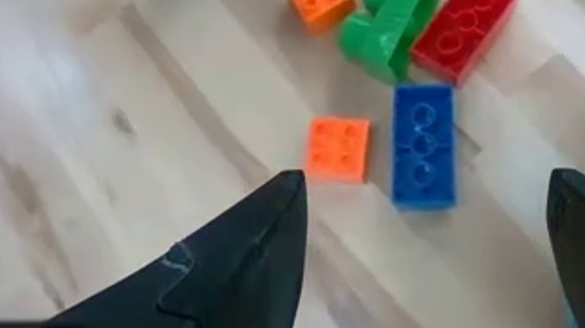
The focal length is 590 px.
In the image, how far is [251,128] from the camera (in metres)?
0.350

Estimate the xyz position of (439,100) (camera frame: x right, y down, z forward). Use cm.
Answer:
(7.9, -3.4, 30.7)

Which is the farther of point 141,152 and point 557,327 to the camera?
point 141,152

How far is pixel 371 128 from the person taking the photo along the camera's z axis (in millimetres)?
322

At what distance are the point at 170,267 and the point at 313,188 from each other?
10.28 inches

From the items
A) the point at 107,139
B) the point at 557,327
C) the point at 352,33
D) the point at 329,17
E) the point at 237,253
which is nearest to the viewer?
the point at 237,253

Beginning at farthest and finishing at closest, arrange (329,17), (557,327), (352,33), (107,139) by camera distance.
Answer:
(107,139), (329,17), (352,33), (557,327)

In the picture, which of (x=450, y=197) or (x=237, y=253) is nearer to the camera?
(x=237, y=253)

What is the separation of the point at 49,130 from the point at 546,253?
29.6cm

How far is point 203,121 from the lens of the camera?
35.8cm

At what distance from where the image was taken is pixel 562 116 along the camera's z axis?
30.8cm

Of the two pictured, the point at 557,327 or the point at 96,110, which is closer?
the point at 557,327

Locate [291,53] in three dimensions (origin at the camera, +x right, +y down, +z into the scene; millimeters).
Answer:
(0, -67, 356)

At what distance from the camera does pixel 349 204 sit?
326 mm

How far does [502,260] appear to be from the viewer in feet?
0.983

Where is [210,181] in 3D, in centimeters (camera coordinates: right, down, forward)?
(-4.5, 0.9, 34.8)

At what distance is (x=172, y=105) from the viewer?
14.39 inches

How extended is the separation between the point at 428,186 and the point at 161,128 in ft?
0.535

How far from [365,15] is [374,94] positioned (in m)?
0.046

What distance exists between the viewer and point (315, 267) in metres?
0.323

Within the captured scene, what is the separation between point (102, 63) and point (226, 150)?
10.3cm

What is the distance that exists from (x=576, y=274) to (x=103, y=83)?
33.7 centimetres

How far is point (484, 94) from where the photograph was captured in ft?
1.055
